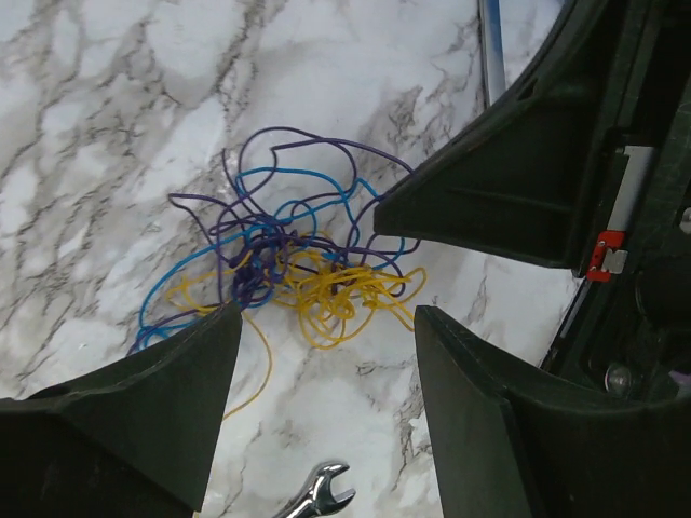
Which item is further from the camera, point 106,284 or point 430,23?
point 430,23

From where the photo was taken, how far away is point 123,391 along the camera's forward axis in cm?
7.5

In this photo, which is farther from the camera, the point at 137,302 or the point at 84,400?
the point at 137,302

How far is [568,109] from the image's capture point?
0.467 ft

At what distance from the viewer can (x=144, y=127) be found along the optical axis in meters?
0.23

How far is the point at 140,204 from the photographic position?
0.23m

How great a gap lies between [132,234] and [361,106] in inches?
6.54

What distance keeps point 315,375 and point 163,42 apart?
0.702ft

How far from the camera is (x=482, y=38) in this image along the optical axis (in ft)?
1.09

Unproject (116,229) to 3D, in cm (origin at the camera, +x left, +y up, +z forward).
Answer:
(12.3, 1.9, 22.3)

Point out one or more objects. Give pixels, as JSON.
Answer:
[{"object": "cables", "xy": [294, 261]}]

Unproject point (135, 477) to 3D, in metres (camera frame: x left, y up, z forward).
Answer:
(0.038, -0.038, 0.075)

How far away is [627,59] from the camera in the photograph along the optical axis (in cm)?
12.3

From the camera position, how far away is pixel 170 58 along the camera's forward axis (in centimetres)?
24.1

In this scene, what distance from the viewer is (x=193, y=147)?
24.2 cm

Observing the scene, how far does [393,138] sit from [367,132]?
0.02 metres

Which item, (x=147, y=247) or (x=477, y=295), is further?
(x=477, y=295)

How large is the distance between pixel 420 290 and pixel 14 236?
232 millimetres
